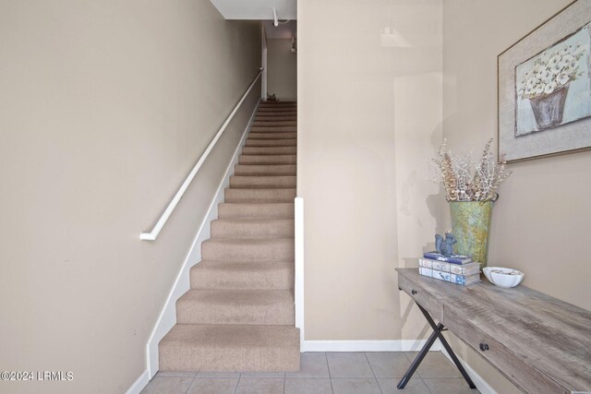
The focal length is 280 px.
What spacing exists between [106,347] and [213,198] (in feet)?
5.58

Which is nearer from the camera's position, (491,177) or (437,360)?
(491,177)

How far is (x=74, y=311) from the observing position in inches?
47.8

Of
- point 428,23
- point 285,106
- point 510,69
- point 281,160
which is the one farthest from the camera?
point 285,106

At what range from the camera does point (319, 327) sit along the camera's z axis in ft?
7.04

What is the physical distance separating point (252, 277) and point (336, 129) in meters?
1.38

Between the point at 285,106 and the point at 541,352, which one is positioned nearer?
the point at 541,352

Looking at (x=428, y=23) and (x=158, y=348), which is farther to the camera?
(x=428, y=23)

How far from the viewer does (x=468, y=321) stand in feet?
3.33

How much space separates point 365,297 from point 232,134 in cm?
257

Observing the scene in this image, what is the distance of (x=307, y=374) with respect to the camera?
1833mm

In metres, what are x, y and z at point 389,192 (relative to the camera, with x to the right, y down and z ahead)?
(0.73, -0.04, 2.17)

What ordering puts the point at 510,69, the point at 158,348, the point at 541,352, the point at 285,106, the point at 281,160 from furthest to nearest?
1. the point at 285,106
2. the point at 281,160
3. the point at 158,348
4. the point at 510,69
5. the point at 541,352

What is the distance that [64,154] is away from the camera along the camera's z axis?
1.16 metres

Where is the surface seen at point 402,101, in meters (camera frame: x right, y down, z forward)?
(0.84, -0.75, 2.19)

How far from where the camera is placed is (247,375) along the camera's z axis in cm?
180

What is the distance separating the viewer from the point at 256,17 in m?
3.01

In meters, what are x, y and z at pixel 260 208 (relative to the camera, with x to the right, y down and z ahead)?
(-0.38, 0.12, 3.01)

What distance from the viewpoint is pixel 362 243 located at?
217cm

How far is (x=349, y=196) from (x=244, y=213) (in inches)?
51.6

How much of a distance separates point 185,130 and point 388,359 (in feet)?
7.72

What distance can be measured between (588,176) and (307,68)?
1806 mm

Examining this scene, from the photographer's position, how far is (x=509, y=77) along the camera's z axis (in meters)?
1.46
